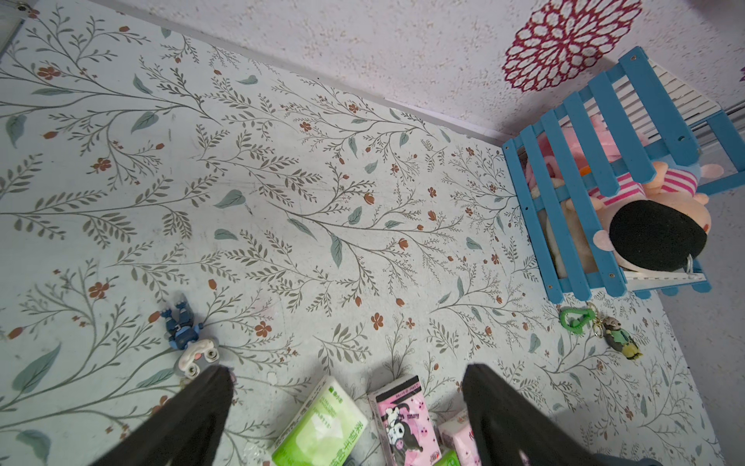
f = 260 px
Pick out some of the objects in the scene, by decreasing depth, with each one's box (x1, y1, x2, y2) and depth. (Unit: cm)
- blue wooden crate: [502, 47, 745, 304]; 47.4 cm
- green keychain: [560, 307, 597, 335]; 43.4 cm
- pink plush toy: [525, 114, 649, 190]; 41.5 cm
- light pink box: [438, 409, 481, 466]; 27.6 cm
- pink and black box: [368, 376, 442, 466]; 25.8 cm
- green box: [272, 376, 368, 466]; 23.5 cm
- blue toy figurine: [161, 299, 203, 350]; 22.3 cm

